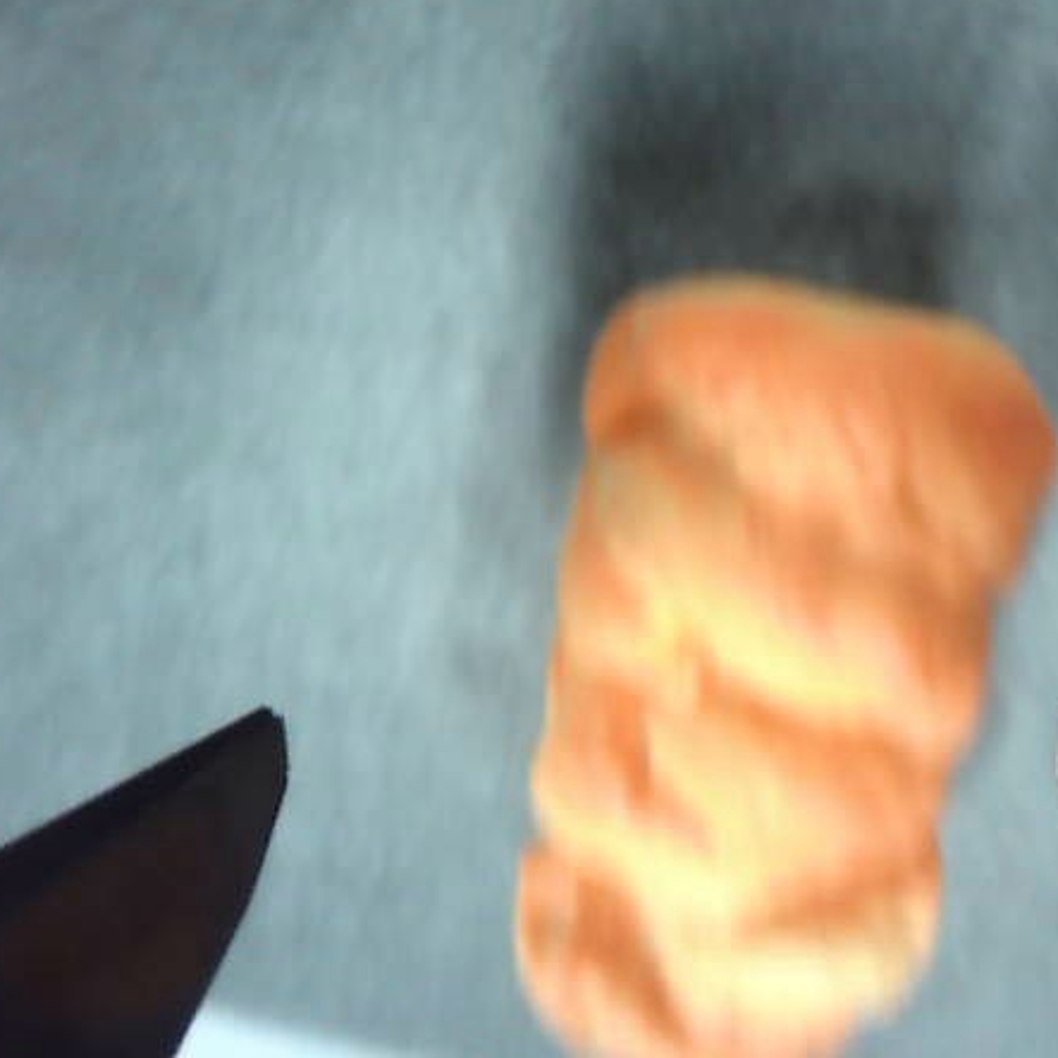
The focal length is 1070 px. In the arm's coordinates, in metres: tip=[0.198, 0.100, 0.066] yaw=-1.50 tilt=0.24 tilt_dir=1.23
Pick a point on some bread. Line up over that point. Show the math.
Bread: at (779, 665)
Spot straight below the gripper: (685, 731)
Offset right in the picture: about 0.011 m
Offset up in the picture: about 0.010 m
Picture right, in the arm's axes = (cos(yaw), sin(yaw)) = (cos(-1.50), sin(-1.50)) = (0.071, -0.997)
Picture up, in the arm's axes = (-sin(yaw), cos(yaw)) = (0.997, 0.071)
Move = offset right * picture right + offset up * picture up = 0.011 * (0.071, -0.997) + 0.010 * (0.997, 0.071) = (0.011, -0.010) m
Goal = tip + move = (0.198, 0.100) + (0.011, -0.010) = (0.209, 0.090) m
Distance to move = sqrt(0.011^2 + (-0.010)^2) = 0.015 m
Already lined up (within 0.02 m)? 0.015 < 0.02, so yes
